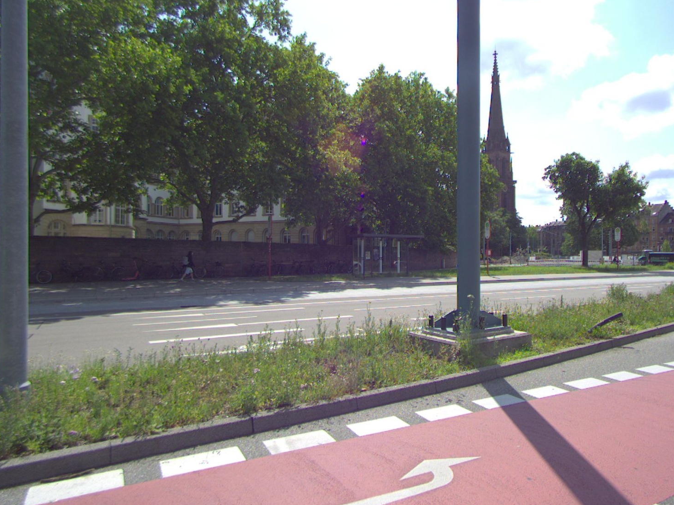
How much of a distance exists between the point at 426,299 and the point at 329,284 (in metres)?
7.44

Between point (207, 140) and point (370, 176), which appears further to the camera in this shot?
point (370, 176)

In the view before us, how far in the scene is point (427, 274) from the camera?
27305 mm

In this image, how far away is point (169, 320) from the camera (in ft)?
35.4

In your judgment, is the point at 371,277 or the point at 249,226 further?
the point at 249,226

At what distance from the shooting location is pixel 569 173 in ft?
142

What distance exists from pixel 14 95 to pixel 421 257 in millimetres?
48916

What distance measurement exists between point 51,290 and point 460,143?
16978mm

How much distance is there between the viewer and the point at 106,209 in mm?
51019

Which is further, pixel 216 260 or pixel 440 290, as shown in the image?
pixel 216 260

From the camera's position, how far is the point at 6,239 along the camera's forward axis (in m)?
3.78

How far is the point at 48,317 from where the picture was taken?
12.1 meters

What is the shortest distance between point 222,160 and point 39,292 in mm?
11213

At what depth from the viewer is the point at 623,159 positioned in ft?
134

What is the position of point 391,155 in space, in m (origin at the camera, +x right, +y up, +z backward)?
(3.76, 6.40, -30.83)

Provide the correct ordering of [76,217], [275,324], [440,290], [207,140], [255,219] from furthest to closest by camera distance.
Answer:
[255,219]
[76,217]
[207,140]
[440,290]
[275,324]

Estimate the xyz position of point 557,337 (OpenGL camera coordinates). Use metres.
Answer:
(3.35, -1.23, -6.68)

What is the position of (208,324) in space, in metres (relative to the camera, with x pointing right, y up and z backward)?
(-2.74, -1.49, -9.90)

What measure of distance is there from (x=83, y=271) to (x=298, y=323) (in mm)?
18406

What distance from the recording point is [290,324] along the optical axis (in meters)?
9.43

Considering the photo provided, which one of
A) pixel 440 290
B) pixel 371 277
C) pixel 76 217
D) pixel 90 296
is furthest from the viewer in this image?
pixel 76 217

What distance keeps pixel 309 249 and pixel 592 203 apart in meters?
28.1

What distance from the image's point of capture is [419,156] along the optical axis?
1464 inches
